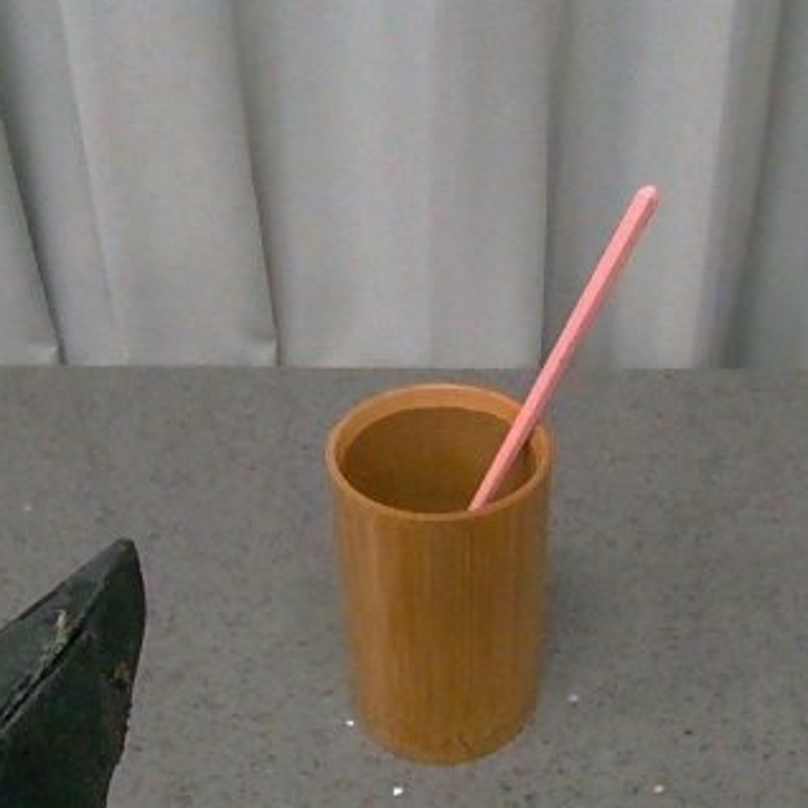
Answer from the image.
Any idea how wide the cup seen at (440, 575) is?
7 centimeters
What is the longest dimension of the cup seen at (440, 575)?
15 centimeters
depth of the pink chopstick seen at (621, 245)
36 centimeters
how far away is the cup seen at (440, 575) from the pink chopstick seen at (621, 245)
13 centimeters
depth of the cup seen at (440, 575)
35 centimeters
